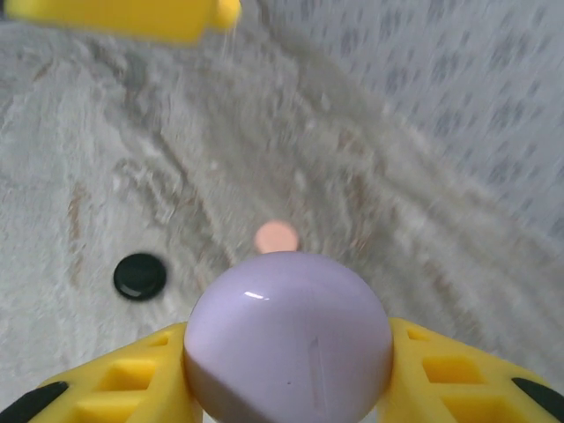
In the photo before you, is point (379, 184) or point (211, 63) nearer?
point (379, 184)

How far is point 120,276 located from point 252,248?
13.8 centimetres

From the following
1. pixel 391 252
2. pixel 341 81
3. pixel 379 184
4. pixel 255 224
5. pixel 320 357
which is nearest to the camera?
pixel 320 357

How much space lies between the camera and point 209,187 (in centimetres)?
42.0

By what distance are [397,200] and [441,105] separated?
0.20 m

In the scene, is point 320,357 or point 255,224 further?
point 255,224

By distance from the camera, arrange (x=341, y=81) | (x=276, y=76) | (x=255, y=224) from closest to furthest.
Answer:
1. (x=255, y=224)
2. (x=276, y=76)
3. (x=341, y=81)

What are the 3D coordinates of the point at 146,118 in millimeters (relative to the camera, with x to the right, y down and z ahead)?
(-181, -124, 454)

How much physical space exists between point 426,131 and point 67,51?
0.57 m

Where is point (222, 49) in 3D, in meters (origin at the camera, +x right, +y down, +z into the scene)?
(-0.102, -0.272, 0.575)

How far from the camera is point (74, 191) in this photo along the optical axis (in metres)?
0.37

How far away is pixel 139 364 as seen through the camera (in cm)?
7.1

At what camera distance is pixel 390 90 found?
2.003ft

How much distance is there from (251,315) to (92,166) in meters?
0.40

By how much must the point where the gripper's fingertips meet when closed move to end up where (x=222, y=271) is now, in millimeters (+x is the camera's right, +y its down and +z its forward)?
(-66, 29, 274)

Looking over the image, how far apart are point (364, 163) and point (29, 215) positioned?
0.42 meters

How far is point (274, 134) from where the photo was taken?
0.50 meters

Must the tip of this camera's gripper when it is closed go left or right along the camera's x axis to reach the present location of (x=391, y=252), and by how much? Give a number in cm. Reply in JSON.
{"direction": "right", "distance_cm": 13.6}

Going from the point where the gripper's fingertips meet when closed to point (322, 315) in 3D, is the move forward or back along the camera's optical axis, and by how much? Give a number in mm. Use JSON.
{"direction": "back", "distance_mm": 23}

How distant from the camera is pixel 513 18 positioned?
0.44 metres

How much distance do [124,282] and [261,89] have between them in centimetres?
36.1

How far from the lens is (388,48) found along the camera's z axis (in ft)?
1.90

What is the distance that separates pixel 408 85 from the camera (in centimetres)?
58.2

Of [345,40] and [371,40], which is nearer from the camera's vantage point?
[371,40]

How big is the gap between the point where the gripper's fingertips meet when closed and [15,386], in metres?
0.30

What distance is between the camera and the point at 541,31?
42.5cm

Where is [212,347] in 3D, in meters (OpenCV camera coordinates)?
(-0.015, 0.030, 0.075)
